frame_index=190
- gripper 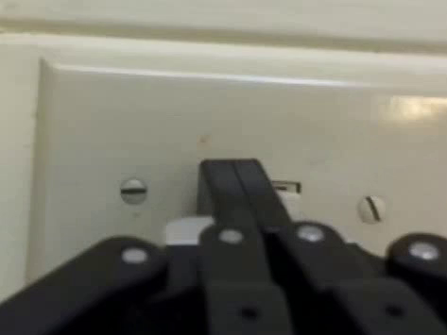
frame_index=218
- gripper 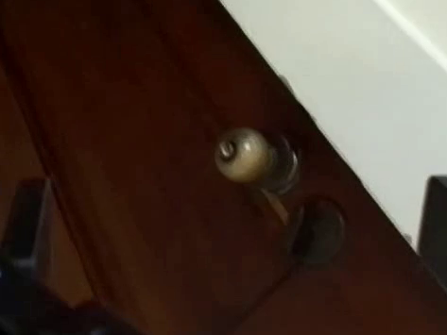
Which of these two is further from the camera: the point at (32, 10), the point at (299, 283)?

The point at (32, 10)

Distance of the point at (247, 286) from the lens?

802 mm

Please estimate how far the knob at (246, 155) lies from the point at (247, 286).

158 mm

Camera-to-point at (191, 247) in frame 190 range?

135 mm

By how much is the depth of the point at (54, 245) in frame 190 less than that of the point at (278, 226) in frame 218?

601 mm

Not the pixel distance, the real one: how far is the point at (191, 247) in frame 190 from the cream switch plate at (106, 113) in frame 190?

53 mm

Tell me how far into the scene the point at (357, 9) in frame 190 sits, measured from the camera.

181 mm

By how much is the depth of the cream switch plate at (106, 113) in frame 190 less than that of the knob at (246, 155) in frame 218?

567 mm

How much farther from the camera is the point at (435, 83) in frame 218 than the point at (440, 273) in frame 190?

457 mm

